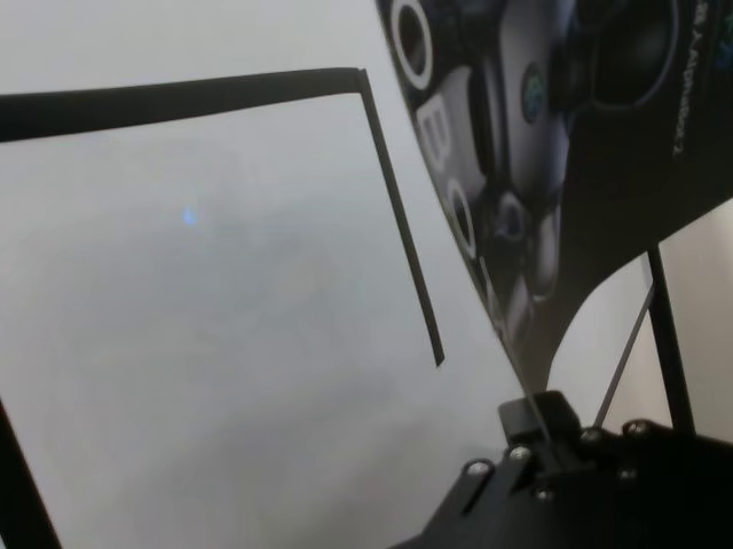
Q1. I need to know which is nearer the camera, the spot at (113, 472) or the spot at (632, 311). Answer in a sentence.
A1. The nearer one is the spot at (113, 472).

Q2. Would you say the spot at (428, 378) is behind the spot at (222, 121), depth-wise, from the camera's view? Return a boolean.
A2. True

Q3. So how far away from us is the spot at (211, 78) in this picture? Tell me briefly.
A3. Maybe 30.7 cm.

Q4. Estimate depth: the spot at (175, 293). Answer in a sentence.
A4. The camera is 28.4 cm from the spot at (175, 293).

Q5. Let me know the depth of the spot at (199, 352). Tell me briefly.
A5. Close to 29.2 cm.

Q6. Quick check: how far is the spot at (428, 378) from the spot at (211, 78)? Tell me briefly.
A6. About 24.3 cm.

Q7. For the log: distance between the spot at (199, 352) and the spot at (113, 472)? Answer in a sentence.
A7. I get 6.0 cm.

